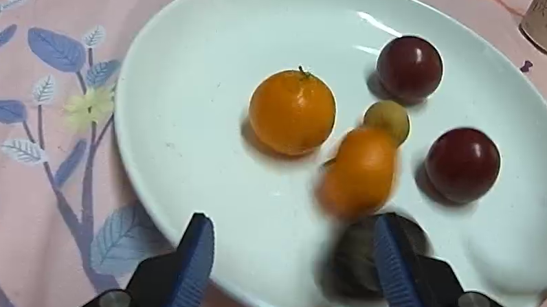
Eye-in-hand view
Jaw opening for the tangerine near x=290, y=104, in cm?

My estimate is 3.9 cm.

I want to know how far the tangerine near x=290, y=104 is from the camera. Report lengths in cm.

Depth: 18.8 cm.

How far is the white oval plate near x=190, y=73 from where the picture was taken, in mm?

224 mm.

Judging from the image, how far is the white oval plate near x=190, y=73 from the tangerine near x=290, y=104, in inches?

approx 2.7 in

